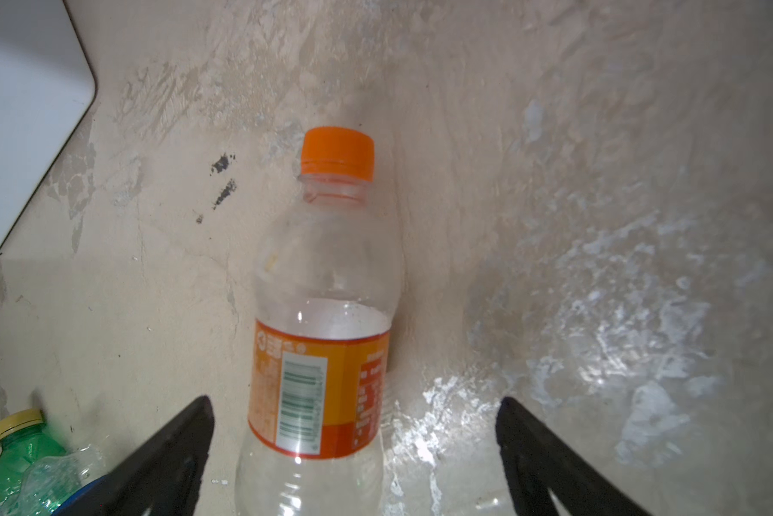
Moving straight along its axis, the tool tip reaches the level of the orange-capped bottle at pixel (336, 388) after 1.3 cm.
